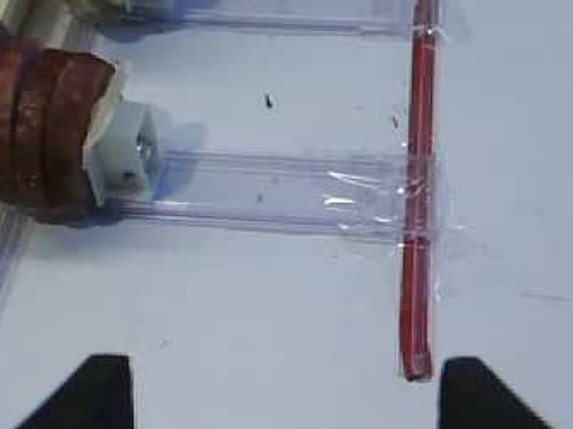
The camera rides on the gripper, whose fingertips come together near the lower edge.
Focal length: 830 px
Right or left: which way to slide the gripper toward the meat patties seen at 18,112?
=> Left
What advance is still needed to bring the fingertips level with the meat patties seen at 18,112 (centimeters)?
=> Approximately 19.5 cm
